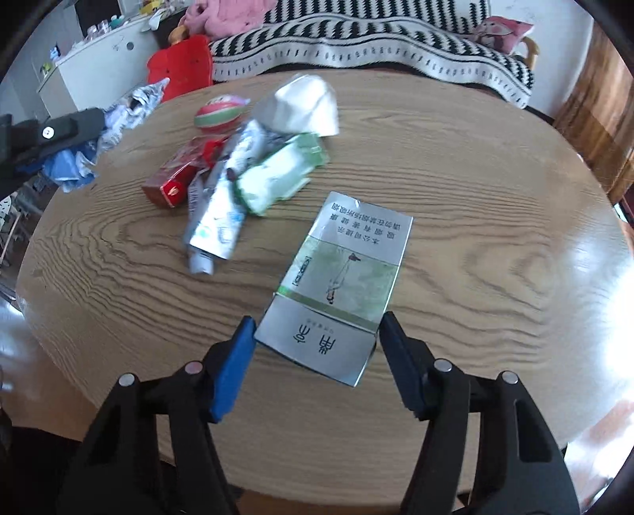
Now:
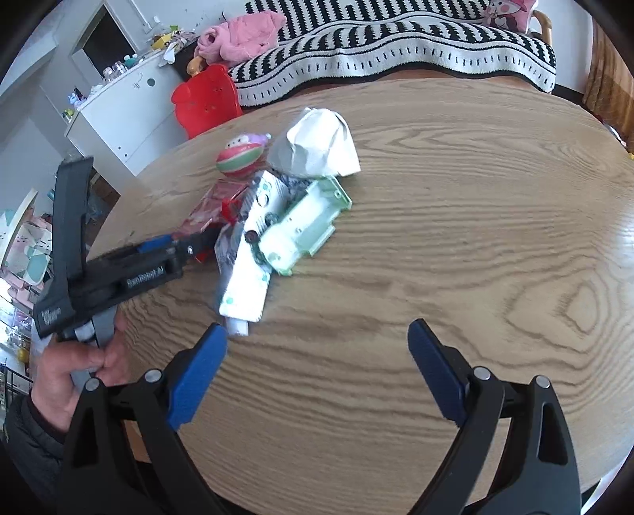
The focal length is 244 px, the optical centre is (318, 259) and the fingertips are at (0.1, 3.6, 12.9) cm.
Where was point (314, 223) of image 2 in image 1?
[288, 174]
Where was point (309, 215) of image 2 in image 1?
[284, 167]
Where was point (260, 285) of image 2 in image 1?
[233, 224]
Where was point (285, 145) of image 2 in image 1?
[271, 102]
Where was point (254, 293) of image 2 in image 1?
[228, 231]
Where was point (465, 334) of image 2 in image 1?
[431, 278]
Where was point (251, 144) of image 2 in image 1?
[232, 102]
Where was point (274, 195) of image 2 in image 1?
[256, 142]
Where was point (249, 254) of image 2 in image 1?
[227, 191]
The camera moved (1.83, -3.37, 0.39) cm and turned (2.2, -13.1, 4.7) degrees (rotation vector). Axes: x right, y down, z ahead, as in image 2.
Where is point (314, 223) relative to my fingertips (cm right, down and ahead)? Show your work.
Match in image 1: (288, 174)
Lens distortion: too large to triangulate
Depth by eye ≈ 18.3 cm
Right of the camera = (x - centre x) * depth / focal length = (314 - 318) * 18.3 / 244 = -0.3 cm
Down from the camera = (y - centre y) * depth / focal length = (223 - 259) * 18.3 / 244 = -2.7 cm
Offset = (right, down, depth) - fingertips = (-0.3, -2.7, 18.3) - (0.1, 3.6, 12.9) = (-0.4, -6.3, 5.4) cm
Between the fingers? no
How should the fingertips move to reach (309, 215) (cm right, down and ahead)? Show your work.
Match in image 1: (284, 167)
Lens distortion: too large to triangulate
Depth by eye ≈ 18.0 cm
Right of the camera = (x - centre x) * depth / focal length = (309 - 318) * 18.0 / 244 = -0.7 cm
Down from the camera = (y - centre y) * depth / focal length = (215 - 259) * 18.0 / 244 = -3.2 cm
Offset = (right, down, depth) - fingertips = (-0.7, -3.2, 18.0) - (0.1, 3.6, 12.9) = (-0.8, -6.8, 5.1) cm
Between the fingers? no
